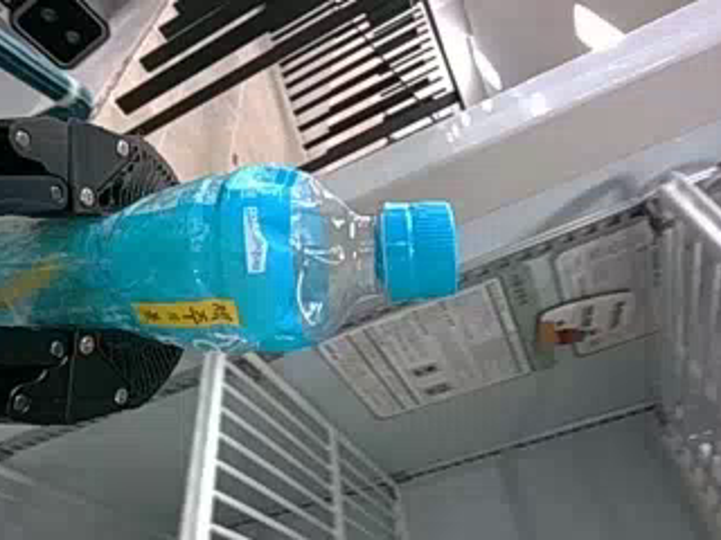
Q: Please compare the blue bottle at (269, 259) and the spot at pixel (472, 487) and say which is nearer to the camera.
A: the blue bottle at (269, 259)
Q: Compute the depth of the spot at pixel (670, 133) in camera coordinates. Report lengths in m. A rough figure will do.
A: approximately 0.27 m
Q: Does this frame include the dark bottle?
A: no
